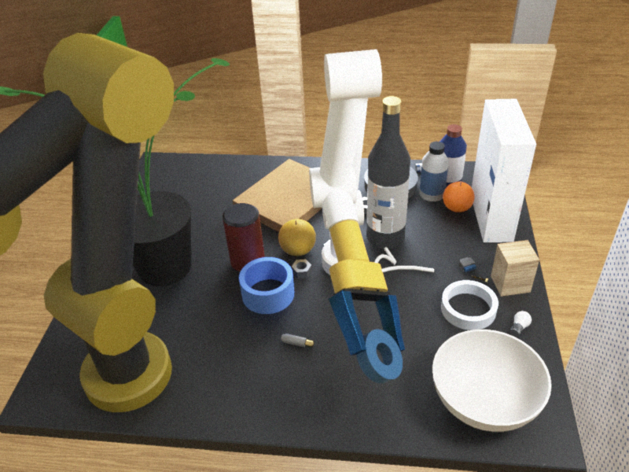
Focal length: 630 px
please estimate depth for the box @ (281, 196)
(a) 1.88 meters
(b) 0.92 meters
(c) 1.32 meters

(c)

please estimate depth for the can @ (243, 234)
(a) 0.23 meters
(b) 0.51 meters
(c) 1.12 meters

(c)

please estimate depth for point (279, 161)
(a) 1.45 meters
(b) 5.57 meters
(c) 2.85 meters
(d) 0.74 meters

(a)

